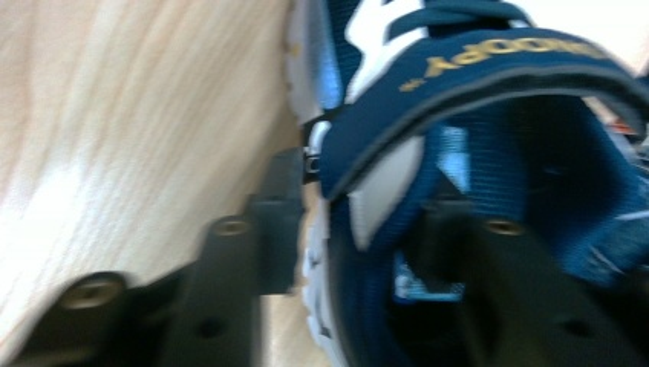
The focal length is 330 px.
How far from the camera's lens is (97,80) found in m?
0.14

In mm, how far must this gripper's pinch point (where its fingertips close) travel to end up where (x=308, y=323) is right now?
81

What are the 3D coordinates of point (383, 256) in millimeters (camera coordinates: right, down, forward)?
(16, 20, 89)

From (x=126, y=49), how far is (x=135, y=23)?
0.01 m

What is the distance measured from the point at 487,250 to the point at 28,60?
0.617 feet

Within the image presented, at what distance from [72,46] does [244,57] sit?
0.07 metres

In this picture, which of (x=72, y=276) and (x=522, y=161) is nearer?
(x=522, y=161)

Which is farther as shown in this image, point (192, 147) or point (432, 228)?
point (192, 147)

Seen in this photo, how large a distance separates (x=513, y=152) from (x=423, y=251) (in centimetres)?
4.7

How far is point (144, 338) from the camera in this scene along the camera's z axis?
6.2cm

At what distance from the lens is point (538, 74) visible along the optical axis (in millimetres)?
72

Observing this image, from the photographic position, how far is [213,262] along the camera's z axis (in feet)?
0.21

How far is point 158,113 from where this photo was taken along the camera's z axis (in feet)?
0.49

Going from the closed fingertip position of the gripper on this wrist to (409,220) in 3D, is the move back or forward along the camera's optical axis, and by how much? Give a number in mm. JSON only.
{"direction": "back", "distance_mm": 25}

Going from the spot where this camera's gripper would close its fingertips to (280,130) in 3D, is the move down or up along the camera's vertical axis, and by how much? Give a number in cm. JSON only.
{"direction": "up", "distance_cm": 3.1}

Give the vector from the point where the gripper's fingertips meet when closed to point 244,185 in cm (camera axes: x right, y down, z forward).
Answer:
(-4.8, -0.5, 4.3)

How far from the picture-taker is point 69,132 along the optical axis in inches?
5.70

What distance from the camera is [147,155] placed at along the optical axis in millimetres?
149

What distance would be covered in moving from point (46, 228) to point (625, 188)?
209mm

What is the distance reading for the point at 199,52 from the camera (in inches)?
5.88

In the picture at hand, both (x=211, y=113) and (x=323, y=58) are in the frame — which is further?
(x=211, y=113)

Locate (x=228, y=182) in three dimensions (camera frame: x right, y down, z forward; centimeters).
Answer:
(-4.4, 0.0, 15.5)

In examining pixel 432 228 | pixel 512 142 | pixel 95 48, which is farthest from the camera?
pixel 95 48

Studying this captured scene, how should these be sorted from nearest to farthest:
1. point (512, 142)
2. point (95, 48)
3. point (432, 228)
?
point (432, 228)
point (512, 142)
point (95, 48)

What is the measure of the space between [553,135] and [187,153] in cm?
14.0

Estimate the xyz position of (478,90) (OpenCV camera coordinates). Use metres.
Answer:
(0.034, -0.020, 0.072)

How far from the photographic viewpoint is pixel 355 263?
3.59 inches
